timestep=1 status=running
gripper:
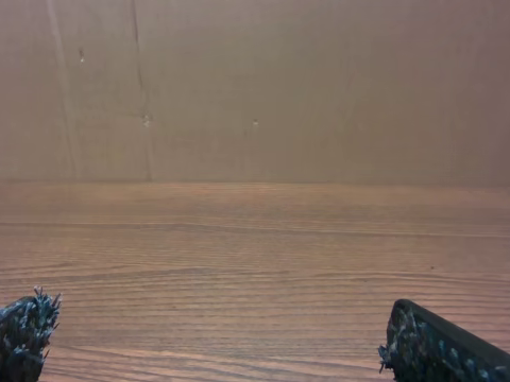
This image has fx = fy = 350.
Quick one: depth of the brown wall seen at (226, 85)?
roughly 57 centimetres
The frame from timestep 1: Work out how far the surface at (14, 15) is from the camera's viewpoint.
roughly 52 centimetres
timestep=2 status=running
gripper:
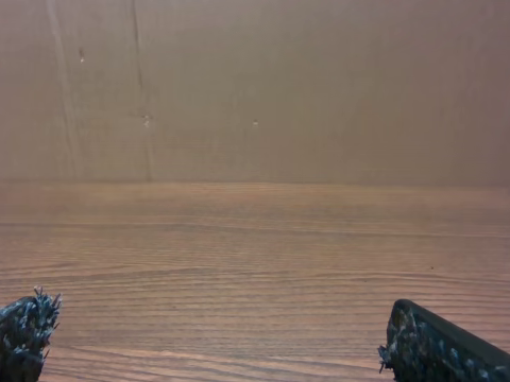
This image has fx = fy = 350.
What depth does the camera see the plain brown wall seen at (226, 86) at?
roughly 57 centimetres
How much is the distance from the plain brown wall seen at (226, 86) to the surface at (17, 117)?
roughly 38 centimetres
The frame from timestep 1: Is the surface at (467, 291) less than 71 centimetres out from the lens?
yes
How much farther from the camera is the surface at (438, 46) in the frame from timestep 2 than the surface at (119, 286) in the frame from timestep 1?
18 centimetres
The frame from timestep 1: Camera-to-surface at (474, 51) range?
roughly 55 centimetres
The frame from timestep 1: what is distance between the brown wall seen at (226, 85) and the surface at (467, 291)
roughly 43 centimetres
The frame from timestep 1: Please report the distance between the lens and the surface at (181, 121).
roughly 59 centimetres
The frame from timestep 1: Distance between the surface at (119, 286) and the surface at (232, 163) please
roughly 32 centimetres
